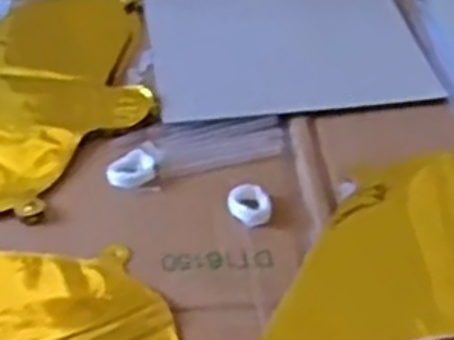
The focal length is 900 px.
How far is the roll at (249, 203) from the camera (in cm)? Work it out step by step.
Edge pixels: (226, 206), (273, 206)
Physical size: about 2.8 cm
Apparent size = 273 - 226 = 47 px
Depth = focal length * physical size / apparent size = 900 * 2.8 / 47 = 53.6 cm
